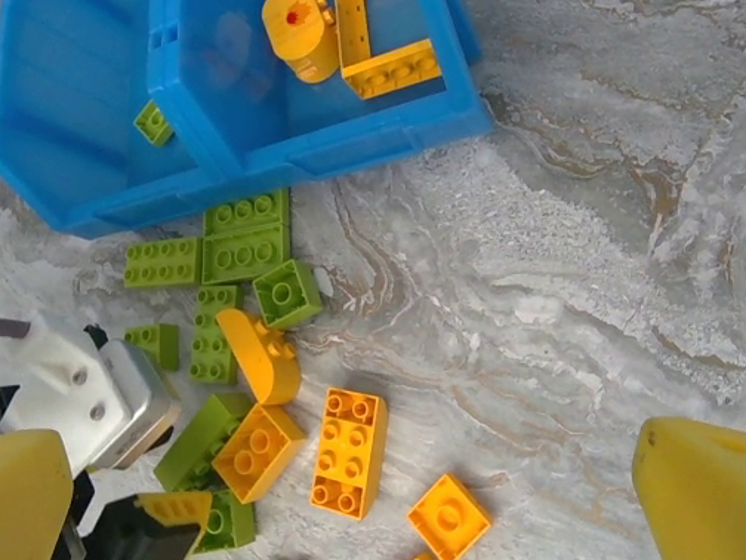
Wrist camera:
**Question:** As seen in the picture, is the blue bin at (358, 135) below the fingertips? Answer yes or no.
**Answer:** no

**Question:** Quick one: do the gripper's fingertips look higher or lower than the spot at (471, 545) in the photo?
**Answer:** higher

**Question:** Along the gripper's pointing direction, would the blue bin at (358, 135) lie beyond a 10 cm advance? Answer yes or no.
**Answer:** yes

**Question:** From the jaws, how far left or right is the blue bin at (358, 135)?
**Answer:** right: 0.7 cm

